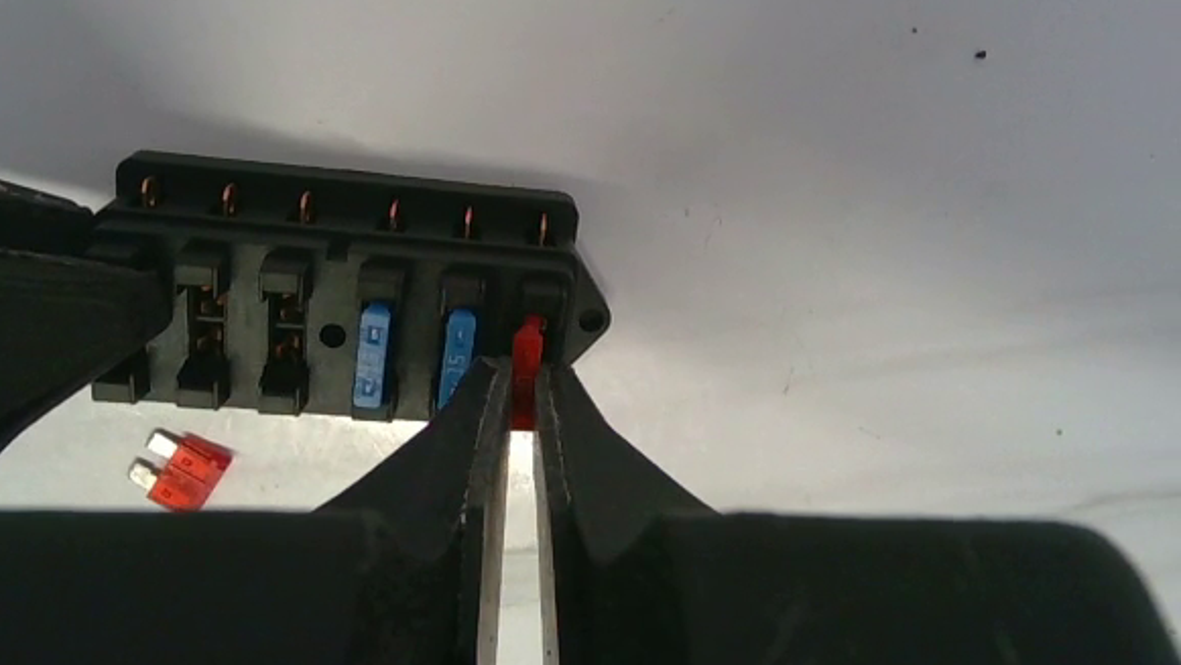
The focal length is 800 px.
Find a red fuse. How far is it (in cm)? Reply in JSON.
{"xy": [527, 342], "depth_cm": 15.1}
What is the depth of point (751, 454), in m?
0.199
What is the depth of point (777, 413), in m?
0.195
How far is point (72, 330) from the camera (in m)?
0.127
